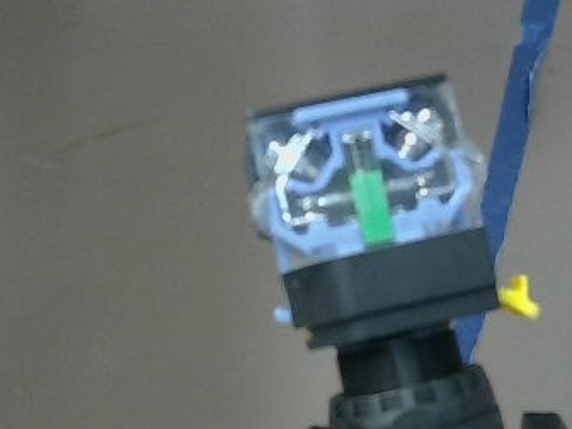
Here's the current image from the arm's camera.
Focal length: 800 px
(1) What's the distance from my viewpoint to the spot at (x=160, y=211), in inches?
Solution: 9.0 inches
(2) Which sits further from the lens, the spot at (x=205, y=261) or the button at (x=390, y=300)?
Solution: the spot at (x=205, y=261)
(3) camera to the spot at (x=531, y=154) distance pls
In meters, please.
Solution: 0.225 meters
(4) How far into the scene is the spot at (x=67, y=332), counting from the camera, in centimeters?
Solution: 24.2 centimeters
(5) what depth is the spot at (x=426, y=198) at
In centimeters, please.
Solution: 12.0 centimeters
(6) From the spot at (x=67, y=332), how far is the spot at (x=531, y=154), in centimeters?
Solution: 14.6 centimeters
